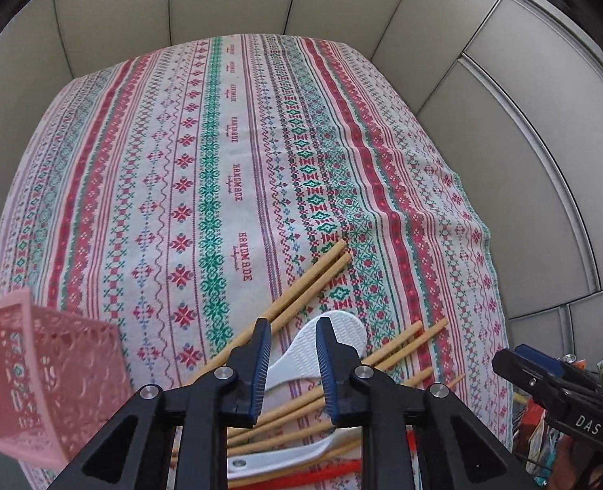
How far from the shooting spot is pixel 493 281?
0.239 metres

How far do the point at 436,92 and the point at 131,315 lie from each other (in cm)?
93.1

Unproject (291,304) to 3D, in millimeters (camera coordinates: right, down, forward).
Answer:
(-7, 43, 176)

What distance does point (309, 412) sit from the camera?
148 mm

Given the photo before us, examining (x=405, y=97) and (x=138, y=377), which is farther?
(x=405, y=97)

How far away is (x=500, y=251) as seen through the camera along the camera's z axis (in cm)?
55.1

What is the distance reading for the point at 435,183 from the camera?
0.276 m

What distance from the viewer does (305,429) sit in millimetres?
143

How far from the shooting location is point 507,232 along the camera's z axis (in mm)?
515

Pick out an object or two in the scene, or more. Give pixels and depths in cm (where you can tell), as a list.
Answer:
- pink lattice basket (39, 378)
- red spoon (305, 475): 12.6 cm
- patterned tablecloth (212, 160): 21.6 cm
- white rice paddle (305, 350): 16.6 cm

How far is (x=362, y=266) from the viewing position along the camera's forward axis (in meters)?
0.203

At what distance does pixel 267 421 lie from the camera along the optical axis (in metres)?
0.139

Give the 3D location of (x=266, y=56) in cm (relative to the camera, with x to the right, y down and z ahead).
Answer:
(-5.2, -30.1, 30.9)

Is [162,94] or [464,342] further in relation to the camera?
[162,94]

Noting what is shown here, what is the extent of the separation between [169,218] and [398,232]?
0.204 metres

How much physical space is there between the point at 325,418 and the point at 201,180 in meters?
0.221

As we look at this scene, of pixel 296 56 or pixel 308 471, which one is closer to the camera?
pixel 308 471

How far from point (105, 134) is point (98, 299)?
0.639 ft
